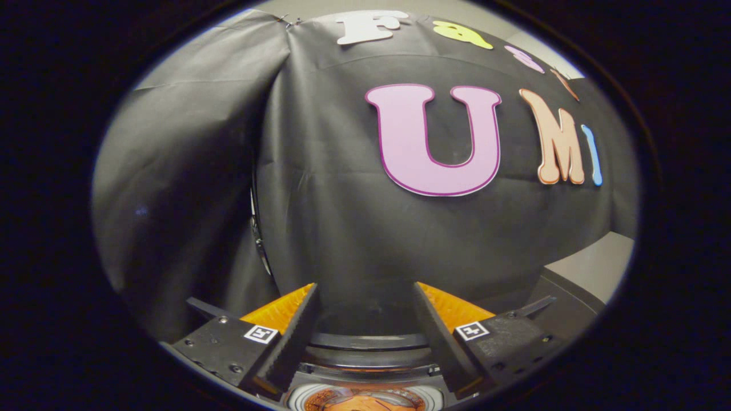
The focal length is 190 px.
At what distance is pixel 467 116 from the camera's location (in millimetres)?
299

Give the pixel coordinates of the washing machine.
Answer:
[365, 357]

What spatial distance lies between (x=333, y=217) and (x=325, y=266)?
0.399 ft

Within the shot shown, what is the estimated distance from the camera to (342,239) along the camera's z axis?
1.182 feet

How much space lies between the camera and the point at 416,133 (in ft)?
1.05

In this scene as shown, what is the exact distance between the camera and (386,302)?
1.257 feet

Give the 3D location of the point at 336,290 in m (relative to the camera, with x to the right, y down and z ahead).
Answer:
(-0.076, 0.197, 0.379)

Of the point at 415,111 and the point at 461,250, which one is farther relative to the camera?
the point at 461,250

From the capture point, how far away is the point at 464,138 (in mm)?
312

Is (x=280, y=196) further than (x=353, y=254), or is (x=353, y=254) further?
(x=353, y=254)

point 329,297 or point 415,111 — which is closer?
point 415,111

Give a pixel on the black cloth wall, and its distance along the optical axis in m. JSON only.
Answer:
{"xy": [342, 217], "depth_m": 0.355}

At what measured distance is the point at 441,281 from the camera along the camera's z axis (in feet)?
1.20

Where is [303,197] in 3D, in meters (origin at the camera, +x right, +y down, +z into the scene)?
(-0.128, -0.033, 0.339)

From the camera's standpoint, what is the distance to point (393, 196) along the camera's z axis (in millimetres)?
347

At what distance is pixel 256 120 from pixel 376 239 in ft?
1.21

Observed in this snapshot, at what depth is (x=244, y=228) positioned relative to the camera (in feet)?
1.00

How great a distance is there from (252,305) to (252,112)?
44.4 cm

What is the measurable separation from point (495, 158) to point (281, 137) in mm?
428
